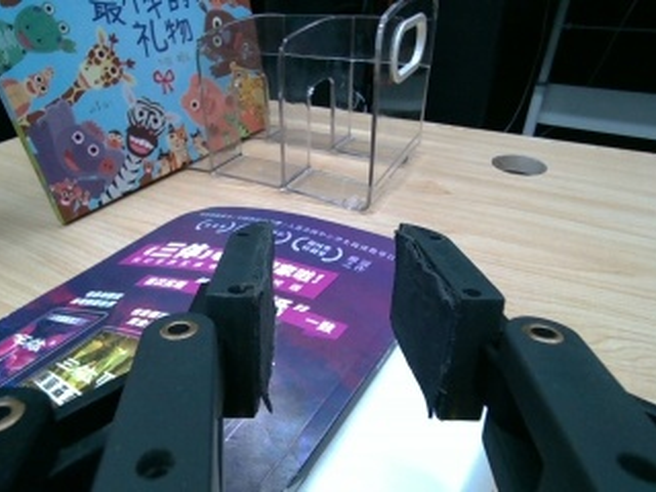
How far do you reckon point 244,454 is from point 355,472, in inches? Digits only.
1.4

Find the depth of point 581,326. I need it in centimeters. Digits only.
25.8

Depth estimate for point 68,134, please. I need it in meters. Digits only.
0.334

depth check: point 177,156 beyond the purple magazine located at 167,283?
yes

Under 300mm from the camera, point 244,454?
yes

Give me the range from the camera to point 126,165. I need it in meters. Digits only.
0.379

